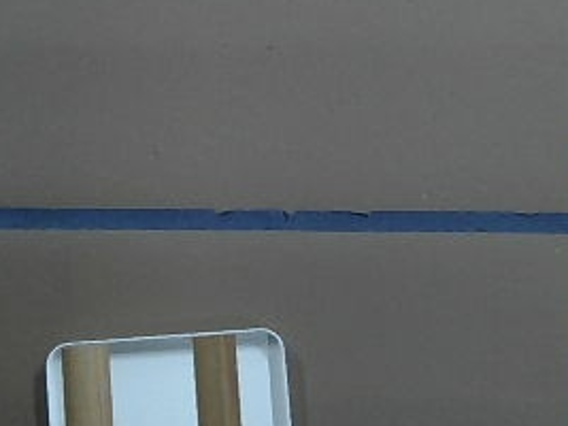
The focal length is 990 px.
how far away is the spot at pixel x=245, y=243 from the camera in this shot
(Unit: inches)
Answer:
The depth is 17.7 inches.
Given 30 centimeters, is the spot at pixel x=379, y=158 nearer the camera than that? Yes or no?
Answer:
No.
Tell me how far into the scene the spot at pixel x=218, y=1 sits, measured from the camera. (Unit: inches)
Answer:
About 18.3 inches.
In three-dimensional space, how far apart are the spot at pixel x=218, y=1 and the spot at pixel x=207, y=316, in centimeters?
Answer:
I get 14.7 centimeters.
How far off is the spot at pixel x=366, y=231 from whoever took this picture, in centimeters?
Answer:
Depth: 45.4 centimeters.
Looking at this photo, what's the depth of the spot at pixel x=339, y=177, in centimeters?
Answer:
It's about 45.7 centimeters away.
